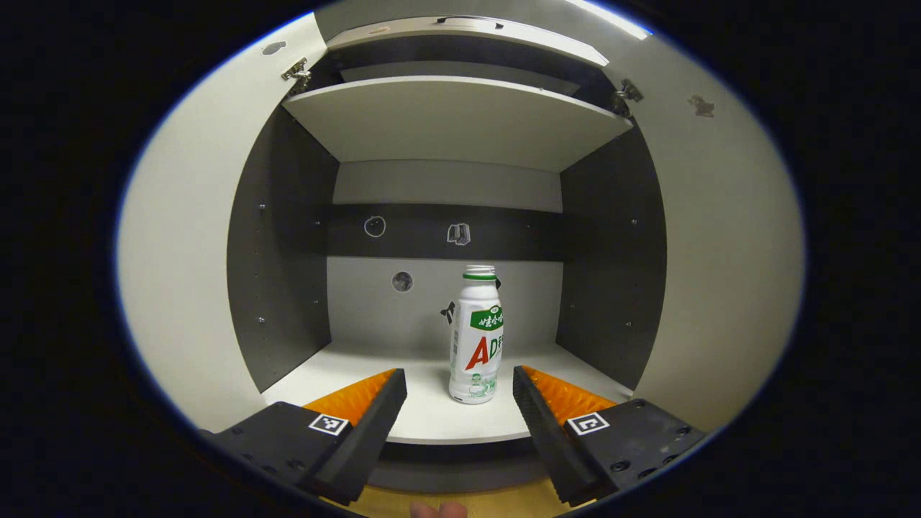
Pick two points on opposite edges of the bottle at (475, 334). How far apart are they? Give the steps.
True size ≈ 6.1 cm
Edge pixels: (451, 334), (504, 334)
Size in the image = 504 - 451 = 53 px
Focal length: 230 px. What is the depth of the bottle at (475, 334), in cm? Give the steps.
Depth = focal length · true size / size in the image = 230 · 6.1 / 53 = 26.5 cm
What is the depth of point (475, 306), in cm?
24.7
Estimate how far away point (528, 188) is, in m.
0.460
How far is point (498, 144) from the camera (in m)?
0.361
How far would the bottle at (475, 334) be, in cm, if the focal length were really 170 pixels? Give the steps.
Depth = focal length · true size / size in the image = 170 · 6.1 / 53 = 19.6 cm
